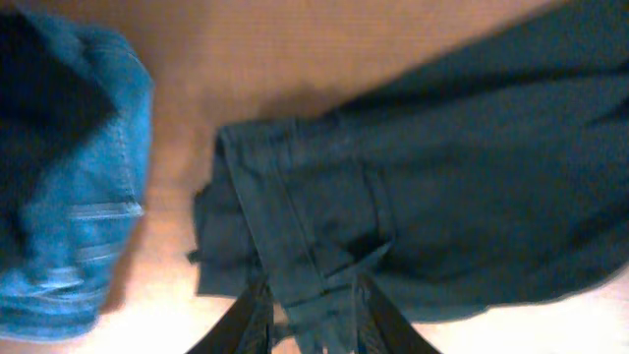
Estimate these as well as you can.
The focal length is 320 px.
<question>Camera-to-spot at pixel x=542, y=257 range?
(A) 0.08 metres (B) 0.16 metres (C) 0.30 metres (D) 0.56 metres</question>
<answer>(C) 0.30 metres</answer>
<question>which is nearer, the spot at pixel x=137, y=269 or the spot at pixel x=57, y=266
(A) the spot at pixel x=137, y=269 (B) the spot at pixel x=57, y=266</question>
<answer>(B) the spot at pixel x=57, y=266</answer>
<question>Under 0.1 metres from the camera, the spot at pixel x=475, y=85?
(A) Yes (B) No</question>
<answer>(B) No</answer>
